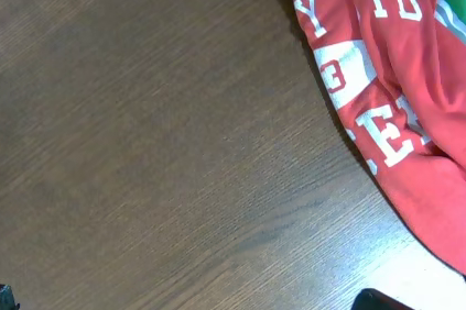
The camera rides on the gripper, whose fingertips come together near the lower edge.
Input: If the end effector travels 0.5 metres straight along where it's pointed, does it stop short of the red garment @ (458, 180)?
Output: No
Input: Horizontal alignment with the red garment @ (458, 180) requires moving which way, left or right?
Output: right
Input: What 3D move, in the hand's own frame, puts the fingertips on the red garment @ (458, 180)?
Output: Right: 0.230 metres; down: 0.057 metres; forward: 0.198 metres
